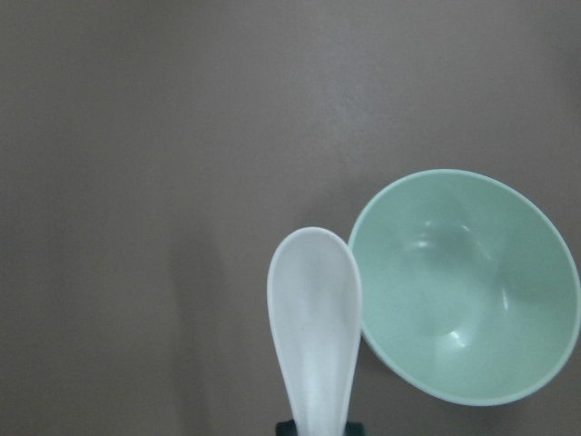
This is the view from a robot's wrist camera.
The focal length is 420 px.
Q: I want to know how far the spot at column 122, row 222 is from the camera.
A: 293mm.
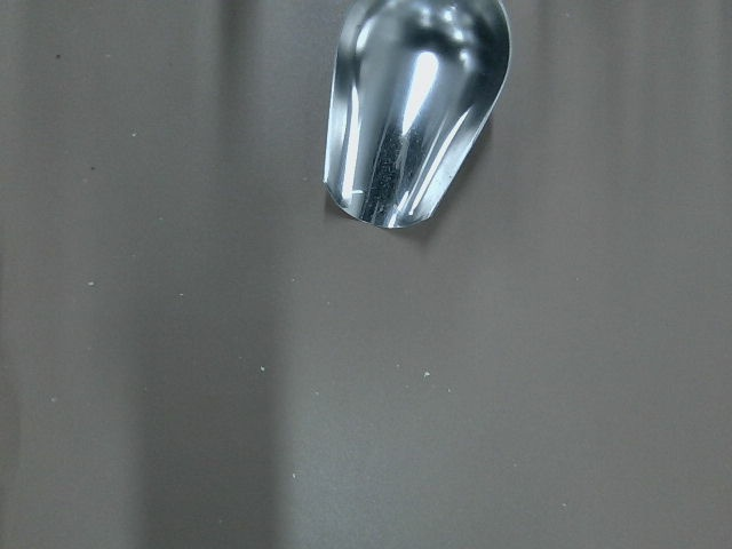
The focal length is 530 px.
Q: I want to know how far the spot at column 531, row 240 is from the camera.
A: 338mm.
